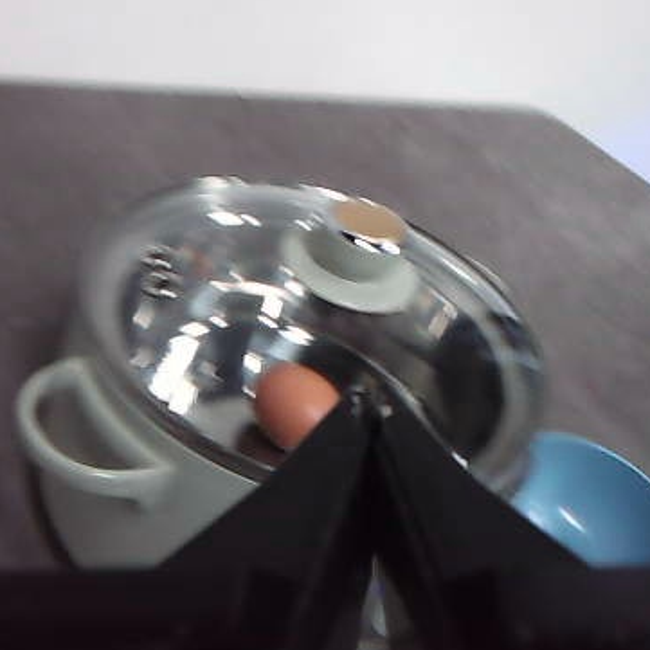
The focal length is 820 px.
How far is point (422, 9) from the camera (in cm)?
103.6
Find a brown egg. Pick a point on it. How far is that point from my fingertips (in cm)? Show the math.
Where the fingertips would meet: pixel (369, 411), depth ≈ 13.3 cm
Brown egg: pixel (294, 398), depth ≈ 44.4 cm
Ahead = object depth - fingertip depth = 44.4 - 13.3 = 31.1 cm
Right of the fingertips ≈ -4.1 cm
Down from the fingertips ≈ 5.6 cm
Straight-line distance = √(ahead² + right² + down²) = √(31.1² + (-4.1)² + 5.6²) = 31.9 cm
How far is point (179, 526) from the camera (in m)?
0.330
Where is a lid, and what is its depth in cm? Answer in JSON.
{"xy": [225, 276], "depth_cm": 44.4}
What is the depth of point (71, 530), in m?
0.370
